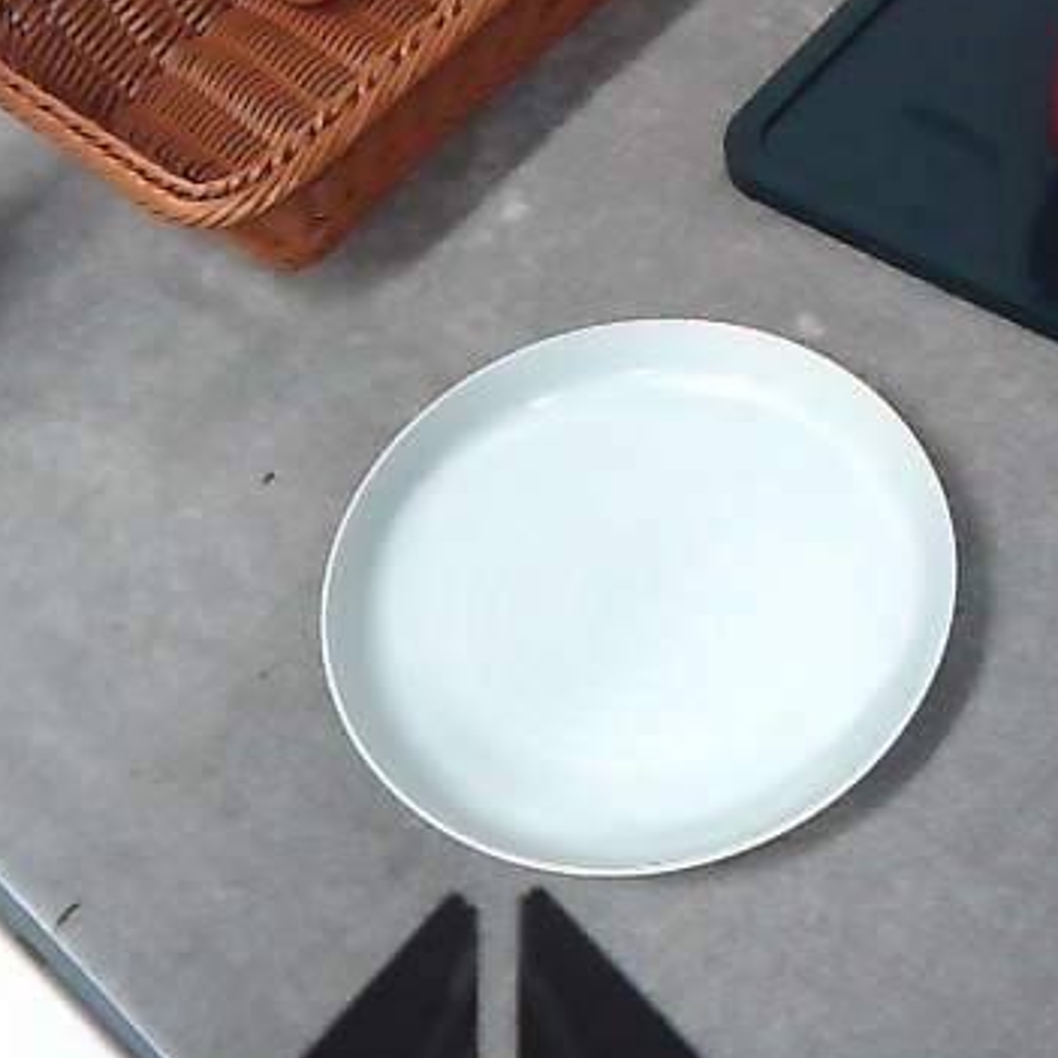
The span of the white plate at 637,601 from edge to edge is one hundred eighty-four millimetres.
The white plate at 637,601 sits four hundred seven millimetres from the camera.
